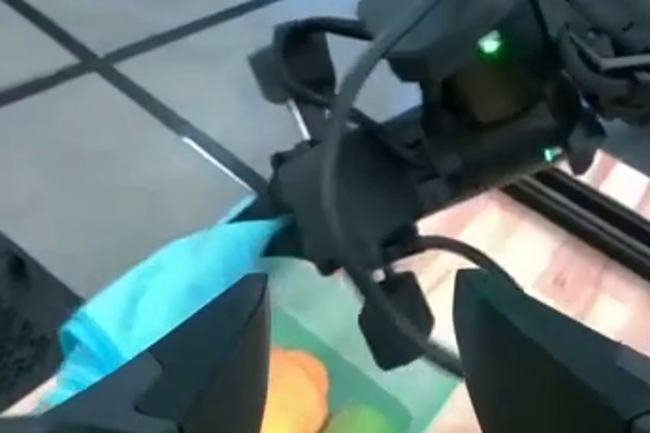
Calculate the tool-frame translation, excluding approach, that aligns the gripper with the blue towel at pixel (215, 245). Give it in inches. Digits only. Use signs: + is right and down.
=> [-2.4, 3.6]
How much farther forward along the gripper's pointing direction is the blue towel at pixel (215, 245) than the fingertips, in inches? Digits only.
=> 8.6
